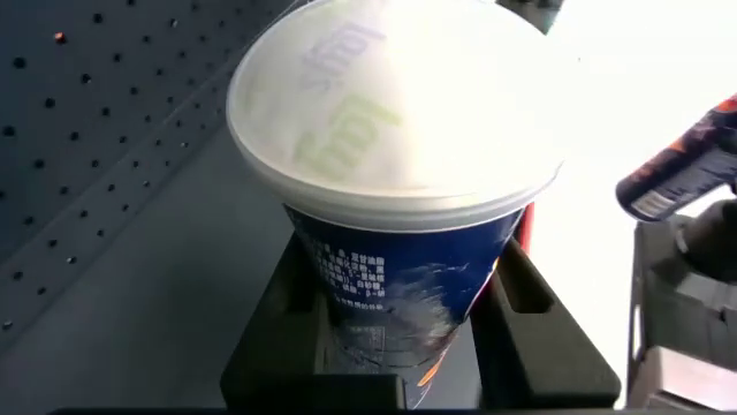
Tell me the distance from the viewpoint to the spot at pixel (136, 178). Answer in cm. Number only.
29.7
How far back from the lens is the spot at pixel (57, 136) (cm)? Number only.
23.0
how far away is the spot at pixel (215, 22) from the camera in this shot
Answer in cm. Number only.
32.5
